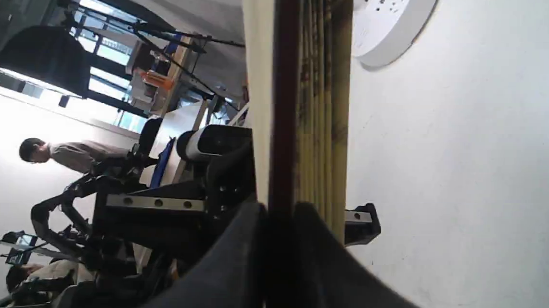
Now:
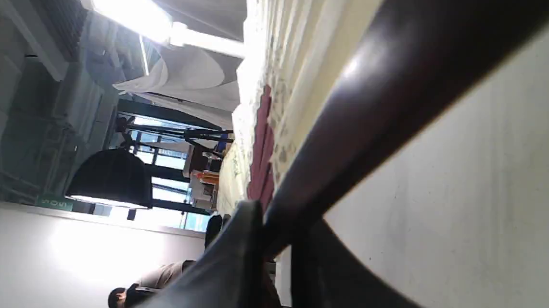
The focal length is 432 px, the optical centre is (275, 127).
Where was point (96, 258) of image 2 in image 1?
[19, 138]
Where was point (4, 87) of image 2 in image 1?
out of view
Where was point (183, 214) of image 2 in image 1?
[119, 111]
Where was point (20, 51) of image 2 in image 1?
out of view
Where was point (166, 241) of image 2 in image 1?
[96, 135]
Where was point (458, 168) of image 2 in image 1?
[452, 113]
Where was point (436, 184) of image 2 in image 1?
[418, 127]
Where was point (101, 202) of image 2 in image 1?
[31, 81]
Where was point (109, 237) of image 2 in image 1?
[36, 119]
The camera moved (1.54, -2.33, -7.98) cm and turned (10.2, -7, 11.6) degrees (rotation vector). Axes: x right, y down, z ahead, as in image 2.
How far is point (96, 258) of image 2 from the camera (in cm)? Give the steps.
Same point in image 1: (19, 138)
Lens distortion: small
With the camera's turn undone = (19, 138) rotated by (-10.2, 7, -11.6) degrees = (94, 258)
Shift in x = 94 - 96 = -2 px, too small to triangulate
Estimated depth ≈ 366.9 cm
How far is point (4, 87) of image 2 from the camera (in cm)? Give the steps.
Same point in image 1: out of view, so can't triangulate
Estimated depth ≈ 388.3 cm
